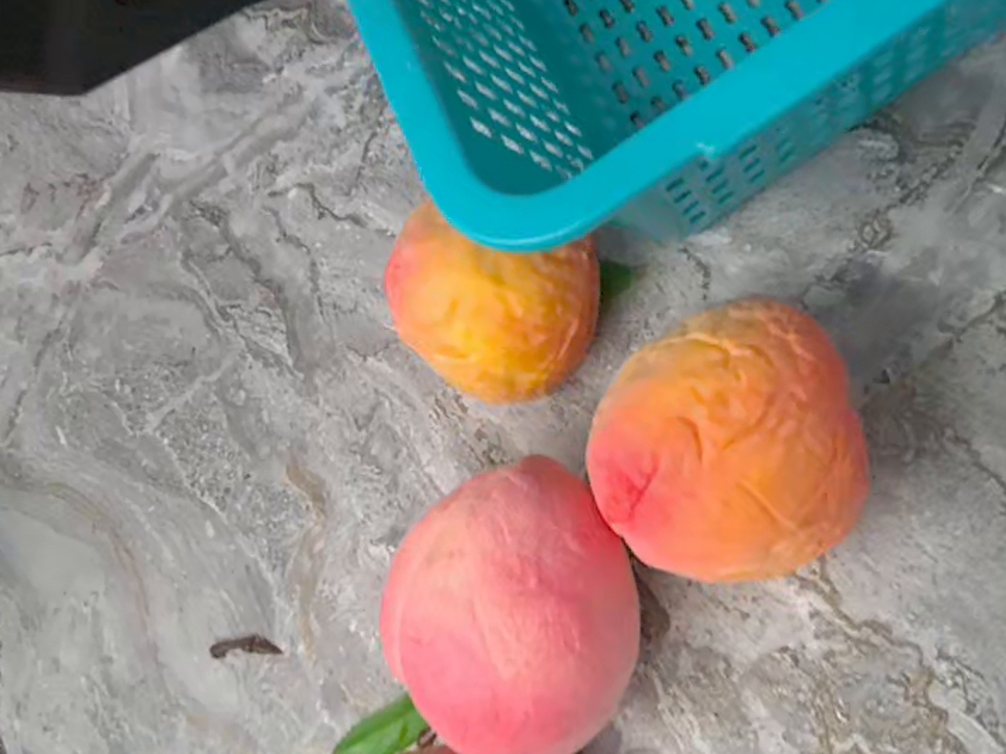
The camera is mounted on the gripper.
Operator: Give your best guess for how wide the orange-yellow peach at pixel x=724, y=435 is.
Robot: 6.8cm
